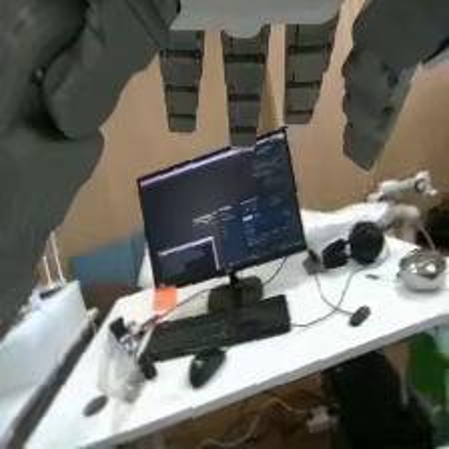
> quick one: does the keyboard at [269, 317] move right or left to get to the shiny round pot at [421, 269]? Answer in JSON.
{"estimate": "right"}
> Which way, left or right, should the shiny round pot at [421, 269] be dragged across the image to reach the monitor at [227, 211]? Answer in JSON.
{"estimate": "left"}
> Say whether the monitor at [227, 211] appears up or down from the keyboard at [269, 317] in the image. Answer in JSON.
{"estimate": "up"}
